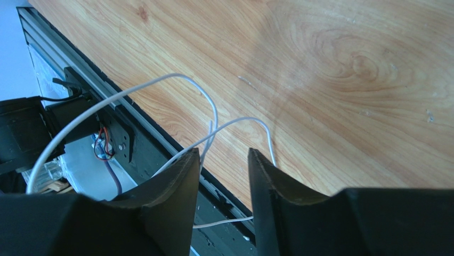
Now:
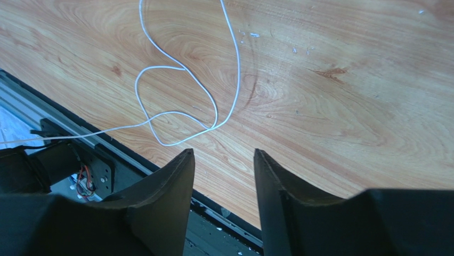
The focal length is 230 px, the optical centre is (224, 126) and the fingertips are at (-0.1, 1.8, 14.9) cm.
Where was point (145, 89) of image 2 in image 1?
[176, 43]
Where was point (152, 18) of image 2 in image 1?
out of view
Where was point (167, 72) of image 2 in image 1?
[209, 21]
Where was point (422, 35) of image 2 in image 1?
out of view
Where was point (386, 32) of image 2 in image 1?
out of view
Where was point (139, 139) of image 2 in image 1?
[163, 109]
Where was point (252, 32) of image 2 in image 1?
out of view
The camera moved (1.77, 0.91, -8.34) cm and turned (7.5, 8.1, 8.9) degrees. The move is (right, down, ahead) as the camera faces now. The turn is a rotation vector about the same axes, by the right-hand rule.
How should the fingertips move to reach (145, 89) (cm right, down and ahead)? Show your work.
Match in image 1: (176, 43)
Lens distortion: small
Without the rotation = (176, 43) rotated by (-7.5, -8.1, -8.9) degrees = (133, 84)
Disparity in x = 133 - 145 = -12 px
Pixels from centre = 133 - 224 = -91 px
Depth = (focal length × move right - pixels from centre × move ahead) / disparity = (230 × 1.77 - (-91) × (-8.34)) / (-12) = (407.1 - 758.94) / (-12) = -351.84 / (-12) = 29.3 cm
Right of the camera = (x - centre x) × depth / focal length = (145 - 224) × 29.3 / 230 = -10.1 cm
Down from the camera = (y - centre y) × depth / focal length = (89 - 126) × 29.3 / 230 = -4.7 cm
Offset = (right, down, depth) - fingertips = (-10.1, -4.7, 29.3) - (-0.1, 1.8, 14.9) = (-10.0, -6.5, 14.4) cm
Between the fingers? no
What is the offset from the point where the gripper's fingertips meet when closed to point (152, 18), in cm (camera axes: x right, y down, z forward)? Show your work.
Match in image 1: out of view, so can't triangulate
Estimated depth ≈ 24.9 cm
Right of the camera = (x - centre x) × depth / focal length = (152 - 224) × 24.9 / 230 = -7.8 cm
Down from the camera = (y - centre y) × depth / focal length = (18 - 126) × 24.9 / 230 = -11.7 cm
Offset = (right, down, depth) - fingertips = (-7.8, -11.7, 24.9) - (-0.1, 1.8, 14.9) = (-7.7, -13.5, 10.0) cm
Between the fingers? no
